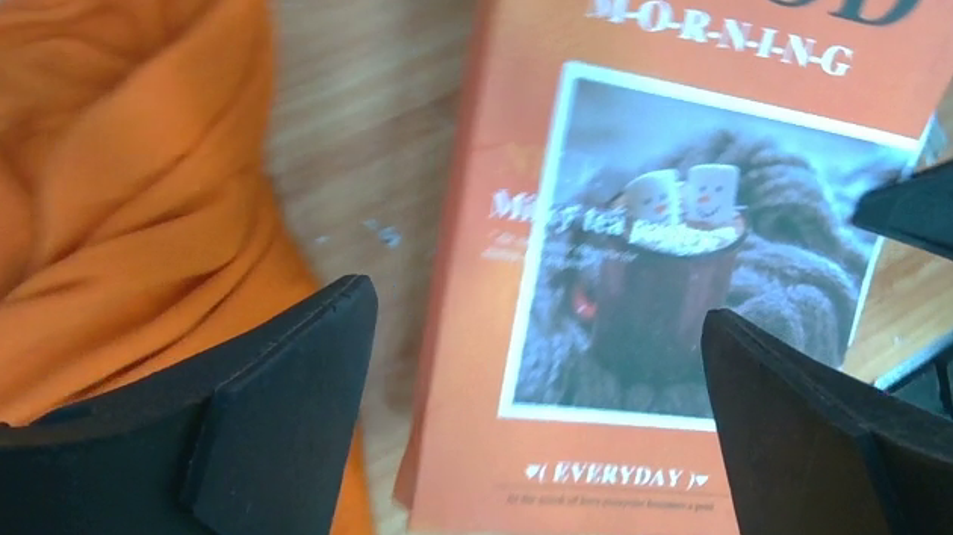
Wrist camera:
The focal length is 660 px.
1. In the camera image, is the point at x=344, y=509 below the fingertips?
Yes
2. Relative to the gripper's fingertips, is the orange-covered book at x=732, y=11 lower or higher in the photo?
Higher
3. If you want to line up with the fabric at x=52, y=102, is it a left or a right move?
Left
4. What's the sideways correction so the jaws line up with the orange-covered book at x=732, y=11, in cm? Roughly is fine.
Right 7 cm
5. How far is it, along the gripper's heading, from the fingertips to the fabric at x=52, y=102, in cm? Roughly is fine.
9 cm
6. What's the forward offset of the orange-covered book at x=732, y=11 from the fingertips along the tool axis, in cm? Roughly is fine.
12 cm
